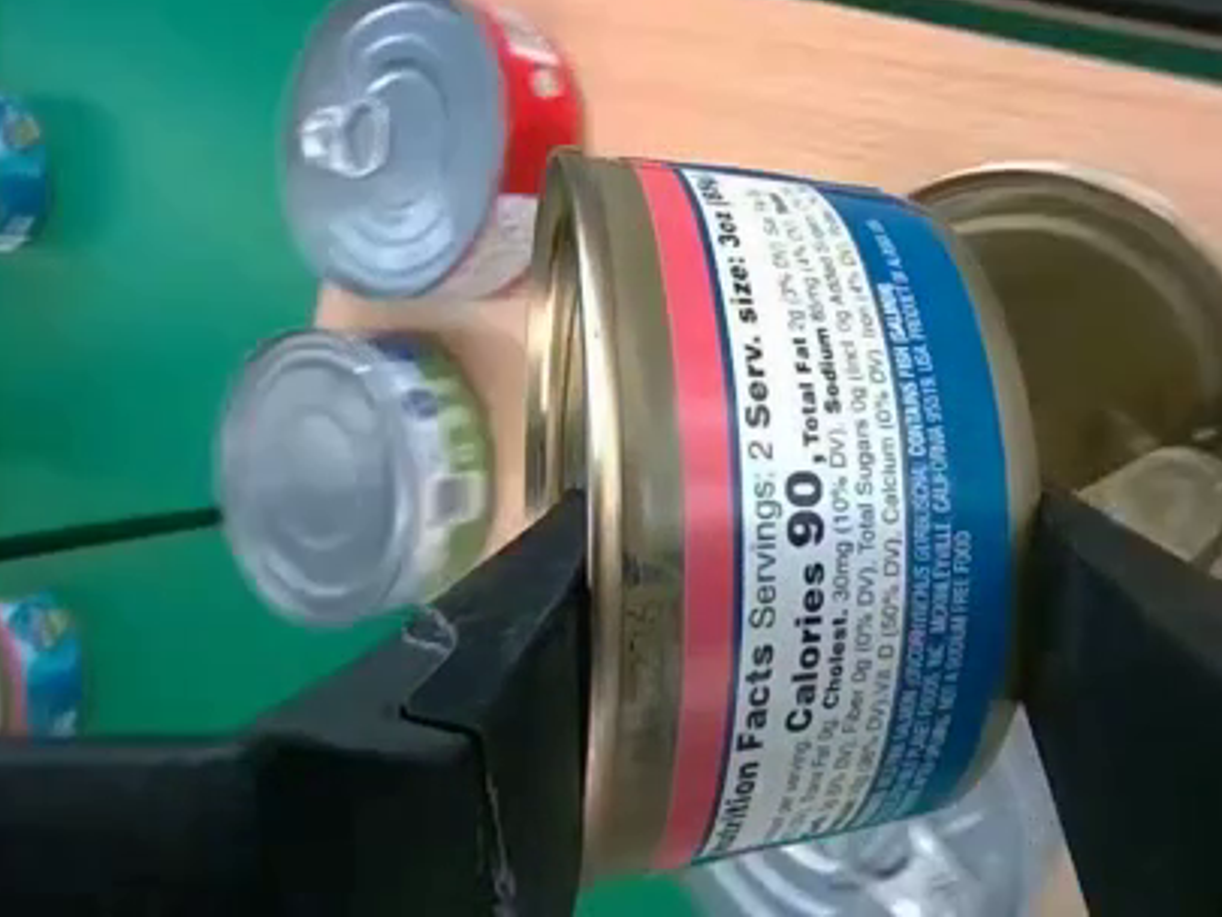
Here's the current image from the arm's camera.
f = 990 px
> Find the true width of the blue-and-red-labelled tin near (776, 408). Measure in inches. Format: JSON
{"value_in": 1.7}
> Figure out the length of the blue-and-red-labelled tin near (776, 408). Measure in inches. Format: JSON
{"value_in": 2.8}
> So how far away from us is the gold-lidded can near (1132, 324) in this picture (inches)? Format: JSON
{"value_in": 6.6}
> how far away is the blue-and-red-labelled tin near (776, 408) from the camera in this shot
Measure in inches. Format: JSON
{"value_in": 3.6}
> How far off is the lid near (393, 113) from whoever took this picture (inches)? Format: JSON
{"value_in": 10.1}
